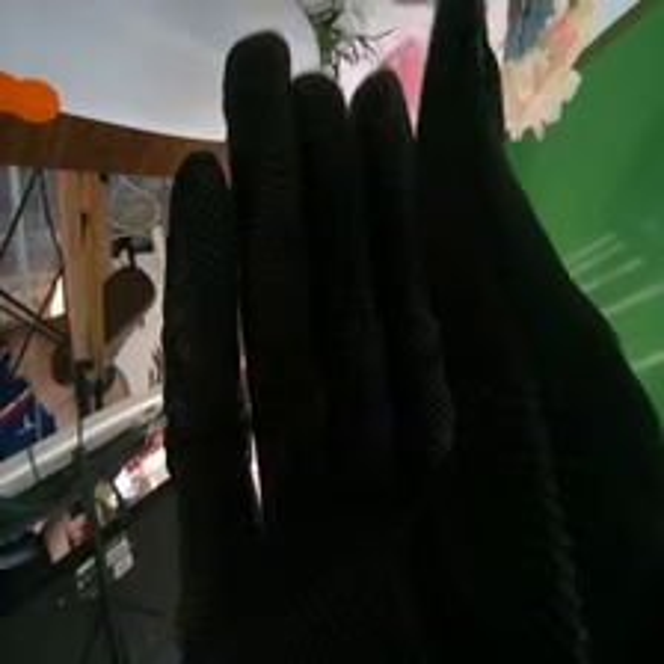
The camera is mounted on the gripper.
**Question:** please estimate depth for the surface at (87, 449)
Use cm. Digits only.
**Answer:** 51.4

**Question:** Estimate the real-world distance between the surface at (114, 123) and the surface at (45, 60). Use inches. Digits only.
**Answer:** 1.1

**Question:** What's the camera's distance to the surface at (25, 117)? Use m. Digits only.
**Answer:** 0.111

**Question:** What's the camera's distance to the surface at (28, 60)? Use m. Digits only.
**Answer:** 0.100

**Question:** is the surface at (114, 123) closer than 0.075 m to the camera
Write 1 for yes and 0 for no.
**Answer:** 0

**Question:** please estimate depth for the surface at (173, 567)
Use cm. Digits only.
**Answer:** 60.1

